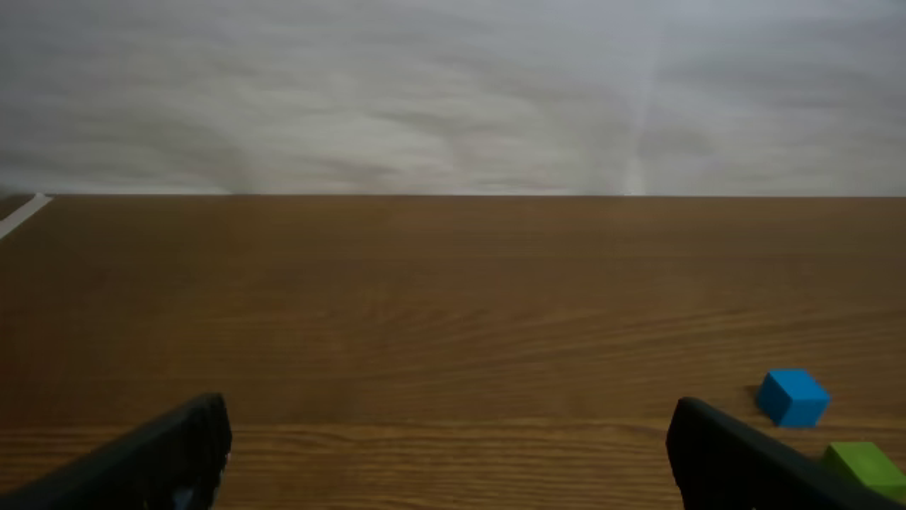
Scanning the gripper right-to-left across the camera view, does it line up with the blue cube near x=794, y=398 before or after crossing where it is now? Before
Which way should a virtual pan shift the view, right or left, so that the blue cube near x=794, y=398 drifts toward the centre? Right
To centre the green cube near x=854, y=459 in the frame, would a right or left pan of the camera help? Right
